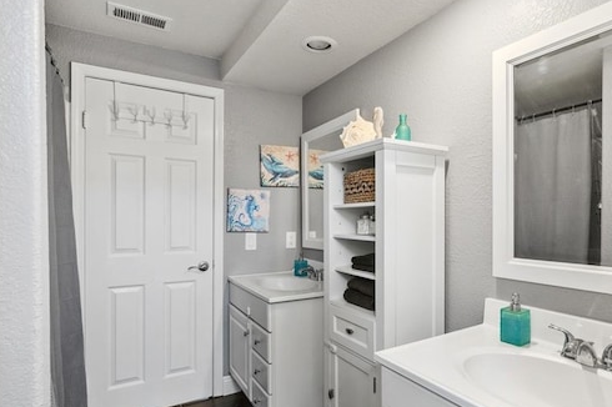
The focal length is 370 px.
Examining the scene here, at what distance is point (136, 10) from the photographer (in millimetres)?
2140

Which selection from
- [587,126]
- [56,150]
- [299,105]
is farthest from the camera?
[299,105]

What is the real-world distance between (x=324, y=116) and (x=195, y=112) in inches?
35.0

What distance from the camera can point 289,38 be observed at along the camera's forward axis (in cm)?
206

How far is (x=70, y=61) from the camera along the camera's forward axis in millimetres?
2374

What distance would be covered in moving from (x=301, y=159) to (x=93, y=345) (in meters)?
1.83

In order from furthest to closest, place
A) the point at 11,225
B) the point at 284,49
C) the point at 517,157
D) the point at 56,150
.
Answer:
the point at 284,49 > the point at 56,150 > the point at 517,157 > the point at 11,225

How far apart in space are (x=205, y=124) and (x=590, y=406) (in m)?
2.55

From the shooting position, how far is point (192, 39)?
2460mm

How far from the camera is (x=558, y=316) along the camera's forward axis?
3.86 ft

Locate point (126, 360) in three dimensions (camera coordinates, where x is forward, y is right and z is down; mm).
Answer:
(2451, -1109, 985)

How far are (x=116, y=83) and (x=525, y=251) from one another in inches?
97.7

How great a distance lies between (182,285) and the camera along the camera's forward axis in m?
2.60

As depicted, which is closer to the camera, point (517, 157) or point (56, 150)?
point (517, 157)

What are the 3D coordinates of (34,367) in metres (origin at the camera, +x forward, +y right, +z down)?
(0.65, -0.44, 0.27)

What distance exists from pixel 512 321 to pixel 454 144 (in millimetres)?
788

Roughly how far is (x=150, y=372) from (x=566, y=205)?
2.53 metres

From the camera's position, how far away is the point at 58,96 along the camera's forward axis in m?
1.95

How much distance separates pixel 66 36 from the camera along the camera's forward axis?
2.37m

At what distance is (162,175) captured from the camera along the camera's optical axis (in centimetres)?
256

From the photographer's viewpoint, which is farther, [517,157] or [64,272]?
[64,272]

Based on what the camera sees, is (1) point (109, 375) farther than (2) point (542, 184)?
Yes

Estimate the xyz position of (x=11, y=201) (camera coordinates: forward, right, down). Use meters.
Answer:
(0.64, -0.46, 0.00)
